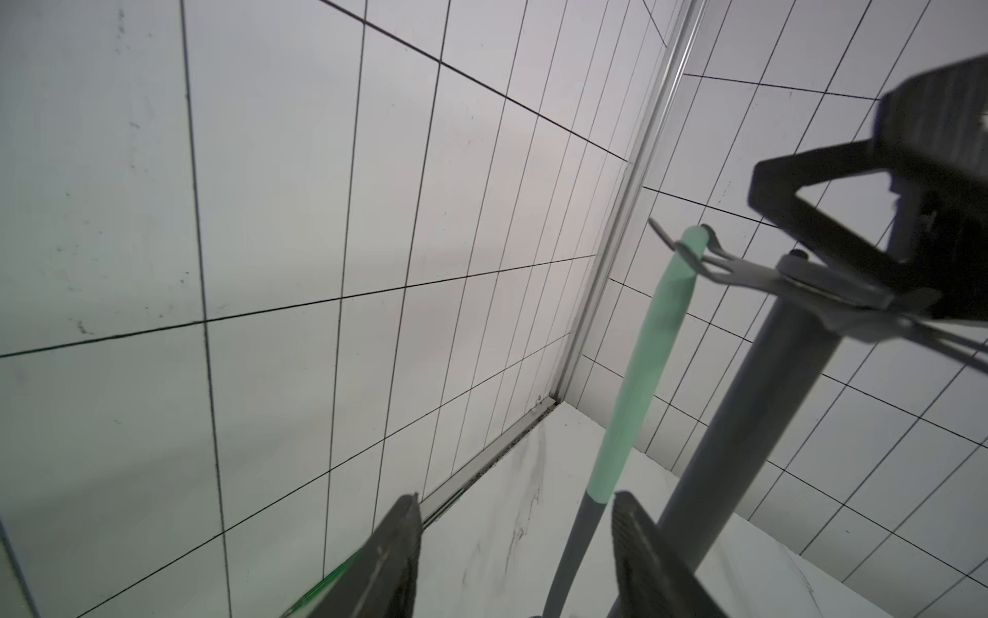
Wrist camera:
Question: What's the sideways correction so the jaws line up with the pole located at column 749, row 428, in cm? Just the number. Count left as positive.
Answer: -8.0

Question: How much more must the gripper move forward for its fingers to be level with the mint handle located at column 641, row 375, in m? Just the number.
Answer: 0.042

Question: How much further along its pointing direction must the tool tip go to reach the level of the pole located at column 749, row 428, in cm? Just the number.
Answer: 2.5

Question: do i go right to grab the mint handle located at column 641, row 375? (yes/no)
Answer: Yes

